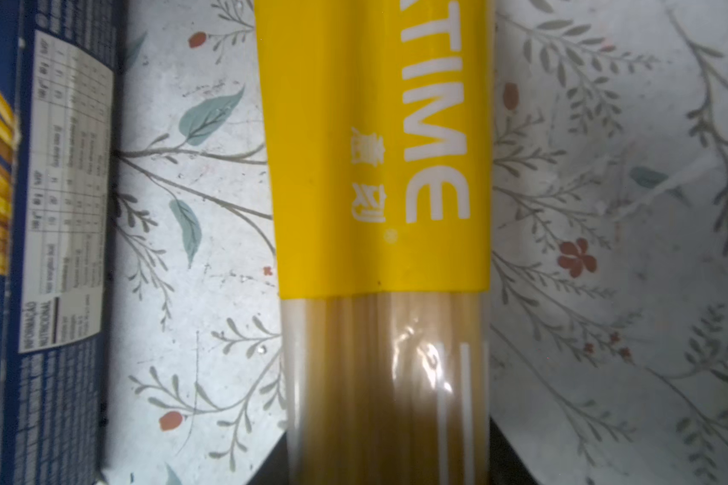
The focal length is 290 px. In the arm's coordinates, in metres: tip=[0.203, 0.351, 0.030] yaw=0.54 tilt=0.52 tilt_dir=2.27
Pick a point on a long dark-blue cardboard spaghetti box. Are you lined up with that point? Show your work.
Long dark-blue cardboard spaghetti box: pixel (58, 30)
Where the gripper would land: (396, 381)
Gap right in the picture ≈ -0.110 m
Gap up in the picture ≈ 0.117 m
Picture right, in the arm's axes = (cos(yaw), sin(yaw)) = (cos(0.54), sin(0.54)) = (0.858, 0.514)
Picture up, in the arm's axes = (-sin(yaw), cos(yaw)) = (-0.514, 0.858)
Move = gap right × picture right + gap up × picture up = -0.110 × (0.858, 0.514) + 0.117 × (-0.514, 0.858) = (-0.155, 0.044) m
Goal = tip + move = (0.203, 0.351) + (-0.155, 0.044) = (0.048, 0.395) m
Length of the move = √((-0.155)² + 0.044²) = 0.161 m
Lined up (within 0.02 m)? 0.161 ≥ 0.02, so no
